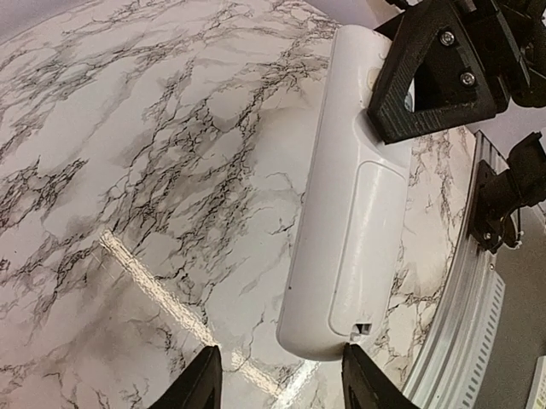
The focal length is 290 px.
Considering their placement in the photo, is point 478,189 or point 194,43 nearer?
point 194,43

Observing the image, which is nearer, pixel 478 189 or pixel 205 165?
pixel 205 165

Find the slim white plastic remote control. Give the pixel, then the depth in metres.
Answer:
(341,221), 0.092 metres

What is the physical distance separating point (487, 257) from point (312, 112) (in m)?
0.34

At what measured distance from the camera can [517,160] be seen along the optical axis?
31.8 centimetres

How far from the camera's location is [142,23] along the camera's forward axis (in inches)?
13.41

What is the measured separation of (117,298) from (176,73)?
0.27 m

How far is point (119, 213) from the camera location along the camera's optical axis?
0.23 metres

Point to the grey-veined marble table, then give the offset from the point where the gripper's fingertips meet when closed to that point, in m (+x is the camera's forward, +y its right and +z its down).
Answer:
(128,170), offset (0.151, -0.141, -0.090)

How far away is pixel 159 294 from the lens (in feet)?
0.69

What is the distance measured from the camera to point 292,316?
0.305 ft

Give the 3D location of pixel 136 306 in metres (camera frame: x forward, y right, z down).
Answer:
(0.200, -0.111, 0.075)

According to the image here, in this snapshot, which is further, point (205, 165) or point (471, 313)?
point (471, 313)

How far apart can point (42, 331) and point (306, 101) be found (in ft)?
1.26

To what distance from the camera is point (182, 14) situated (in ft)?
1.23

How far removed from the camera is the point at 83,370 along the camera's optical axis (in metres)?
0.16

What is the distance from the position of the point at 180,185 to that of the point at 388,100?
209 millimetres

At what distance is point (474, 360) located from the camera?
0.27m

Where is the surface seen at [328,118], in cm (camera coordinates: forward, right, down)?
(10.1, 1.8, -3.4)
